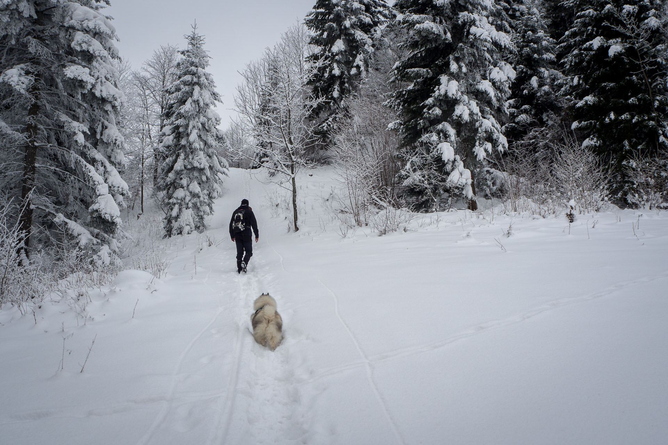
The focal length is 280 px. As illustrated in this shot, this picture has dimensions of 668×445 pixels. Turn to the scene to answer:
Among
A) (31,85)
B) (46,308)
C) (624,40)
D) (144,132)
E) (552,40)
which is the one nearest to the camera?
(46,308)

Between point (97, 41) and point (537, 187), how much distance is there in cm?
1529

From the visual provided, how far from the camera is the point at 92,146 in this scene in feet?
33.0

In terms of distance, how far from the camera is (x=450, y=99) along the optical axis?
1169 centimetres

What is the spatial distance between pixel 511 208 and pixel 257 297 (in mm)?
8259

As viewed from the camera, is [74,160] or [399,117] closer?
[74,160]

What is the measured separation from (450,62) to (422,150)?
373cm

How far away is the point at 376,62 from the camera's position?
2027cm

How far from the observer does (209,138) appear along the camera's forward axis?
54.4 ft

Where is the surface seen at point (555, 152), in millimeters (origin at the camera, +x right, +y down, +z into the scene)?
(8491, -2675, 10852)

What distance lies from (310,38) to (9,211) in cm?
2005

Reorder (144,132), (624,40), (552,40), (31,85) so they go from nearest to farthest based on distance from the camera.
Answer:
(31,85)
(624,40)
(552,40)
(144,132)

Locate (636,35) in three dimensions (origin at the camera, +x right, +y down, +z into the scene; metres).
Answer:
(12.50, -7.74, 11.71)

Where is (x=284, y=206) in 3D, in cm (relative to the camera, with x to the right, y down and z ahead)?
(-313, -99, 1777)

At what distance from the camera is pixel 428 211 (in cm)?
1237

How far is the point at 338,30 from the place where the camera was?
19750 mm

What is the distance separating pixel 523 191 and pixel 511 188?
69.8 inches

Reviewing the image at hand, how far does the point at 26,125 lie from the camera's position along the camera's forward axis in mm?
8445

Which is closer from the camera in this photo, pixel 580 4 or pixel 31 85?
pixel 31 85

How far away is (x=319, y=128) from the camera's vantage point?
20625 millimetres

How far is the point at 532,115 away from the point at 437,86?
1097 centimetres

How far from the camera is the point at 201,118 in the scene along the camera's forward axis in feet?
52.9
